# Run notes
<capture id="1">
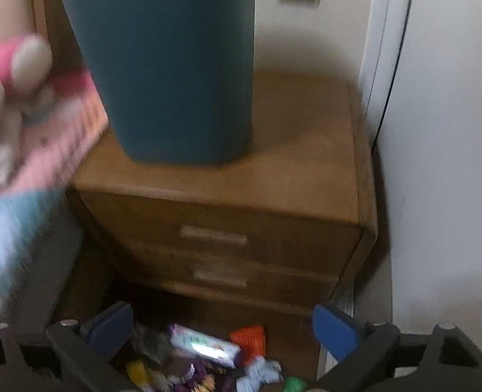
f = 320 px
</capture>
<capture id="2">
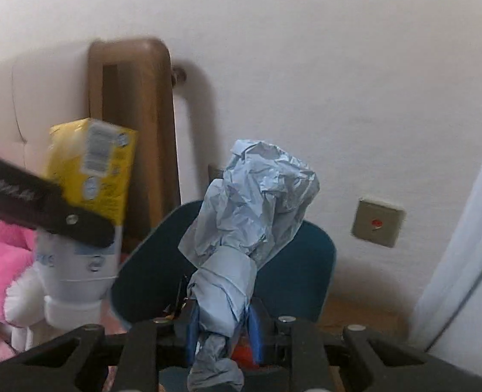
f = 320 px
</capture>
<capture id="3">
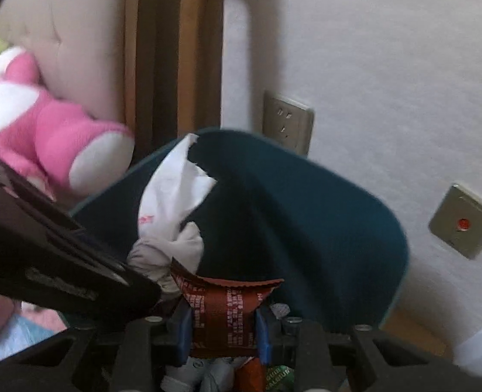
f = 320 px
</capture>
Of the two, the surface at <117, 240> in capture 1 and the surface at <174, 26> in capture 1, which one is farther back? surface at <117, 240> in capture 1
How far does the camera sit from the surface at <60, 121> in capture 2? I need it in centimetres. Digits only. 52.8
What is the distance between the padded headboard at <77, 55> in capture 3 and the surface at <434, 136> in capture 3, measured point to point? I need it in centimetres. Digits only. 59.6
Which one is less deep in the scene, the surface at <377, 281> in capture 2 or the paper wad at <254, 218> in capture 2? paper wad at <254, 218> in capture 2
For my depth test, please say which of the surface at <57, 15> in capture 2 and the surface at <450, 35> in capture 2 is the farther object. surface at <57, 15> in capture 2
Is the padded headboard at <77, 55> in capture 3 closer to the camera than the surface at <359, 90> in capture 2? No.
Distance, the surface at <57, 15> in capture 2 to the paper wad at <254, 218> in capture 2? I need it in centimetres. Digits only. 68.4
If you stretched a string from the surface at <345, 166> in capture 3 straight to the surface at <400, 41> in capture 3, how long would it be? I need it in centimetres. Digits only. 19.6
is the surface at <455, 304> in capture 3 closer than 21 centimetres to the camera No.
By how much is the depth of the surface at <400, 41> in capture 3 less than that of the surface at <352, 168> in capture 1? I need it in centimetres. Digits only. 17.4
